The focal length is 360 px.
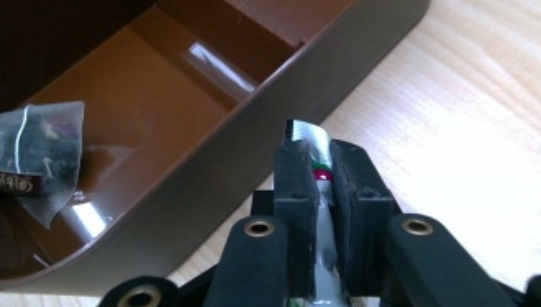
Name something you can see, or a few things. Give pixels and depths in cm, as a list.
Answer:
- sachet [325, 256]: 8.4 cm

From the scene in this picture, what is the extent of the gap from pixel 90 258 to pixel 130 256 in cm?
1.6

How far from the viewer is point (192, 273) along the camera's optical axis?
0.154 metres

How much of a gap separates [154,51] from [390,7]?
0.417ft

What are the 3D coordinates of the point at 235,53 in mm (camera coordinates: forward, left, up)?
(177, 17, 50)

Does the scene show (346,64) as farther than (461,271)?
Yes

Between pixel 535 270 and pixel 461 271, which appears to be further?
pixel 535 270

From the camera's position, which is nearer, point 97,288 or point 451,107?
point 97,288

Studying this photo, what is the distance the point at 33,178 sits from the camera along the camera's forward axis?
0.156m

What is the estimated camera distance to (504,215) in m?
0.147

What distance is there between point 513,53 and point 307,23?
11.0 centimetres

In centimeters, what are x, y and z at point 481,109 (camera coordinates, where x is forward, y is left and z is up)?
(16.7, -10.3, 2.2)

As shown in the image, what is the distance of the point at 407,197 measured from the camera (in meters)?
0.155

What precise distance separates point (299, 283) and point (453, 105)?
134mm

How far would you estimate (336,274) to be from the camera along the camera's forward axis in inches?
3.26

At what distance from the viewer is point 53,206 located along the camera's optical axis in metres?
0.168

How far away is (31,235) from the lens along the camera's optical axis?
0.544ft

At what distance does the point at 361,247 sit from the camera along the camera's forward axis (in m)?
0.075
